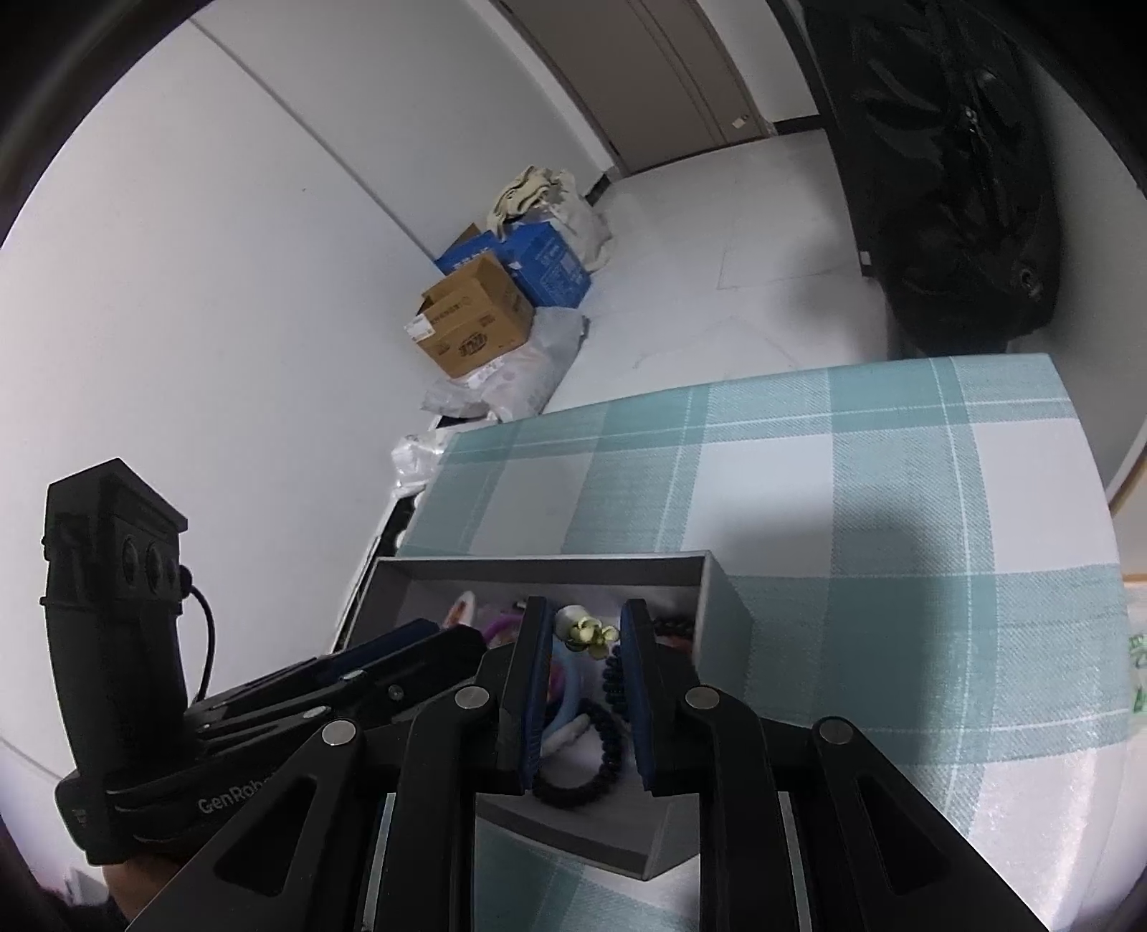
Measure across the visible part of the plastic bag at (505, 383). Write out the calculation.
True size ≈ 41.9 cm
Endpoints: (459, 416), (586, 327)
Size in the image = sqrt((586 - 459)^2 + (416 - 327)^2) = 155 px
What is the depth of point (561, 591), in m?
0.180
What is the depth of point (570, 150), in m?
1.711
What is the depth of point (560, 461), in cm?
28.4
